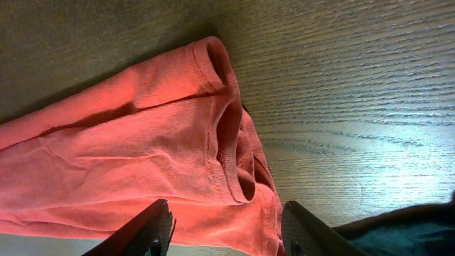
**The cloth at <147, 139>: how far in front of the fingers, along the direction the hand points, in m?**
0.073

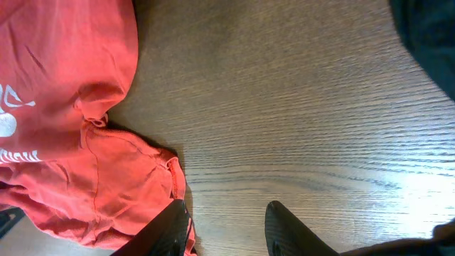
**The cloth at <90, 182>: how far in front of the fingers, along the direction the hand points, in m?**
0.153

